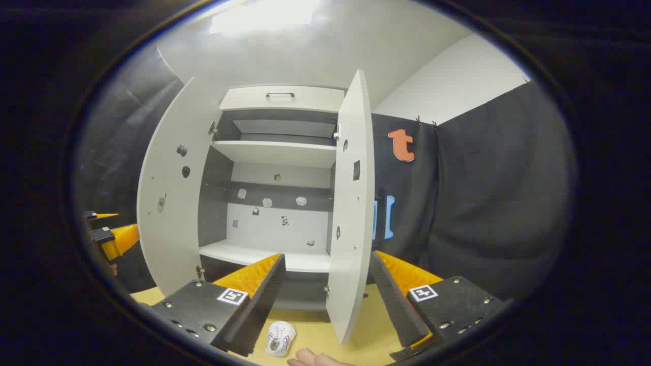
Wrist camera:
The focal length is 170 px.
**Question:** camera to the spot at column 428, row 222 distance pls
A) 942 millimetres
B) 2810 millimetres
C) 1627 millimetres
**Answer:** A)

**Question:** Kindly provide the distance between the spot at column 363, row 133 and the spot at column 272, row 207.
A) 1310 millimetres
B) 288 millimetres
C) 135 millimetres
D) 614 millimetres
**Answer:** D)

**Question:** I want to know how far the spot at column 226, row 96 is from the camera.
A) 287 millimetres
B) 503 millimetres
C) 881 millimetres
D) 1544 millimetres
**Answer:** B)

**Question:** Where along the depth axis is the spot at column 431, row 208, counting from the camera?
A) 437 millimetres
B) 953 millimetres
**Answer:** B)

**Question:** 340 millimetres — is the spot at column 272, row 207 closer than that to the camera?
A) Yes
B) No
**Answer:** B)

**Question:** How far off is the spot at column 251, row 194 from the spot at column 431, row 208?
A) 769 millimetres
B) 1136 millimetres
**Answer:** B)

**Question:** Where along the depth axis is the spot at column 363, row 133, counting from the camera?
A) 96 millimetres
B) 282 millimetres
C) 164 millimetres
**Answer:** B)

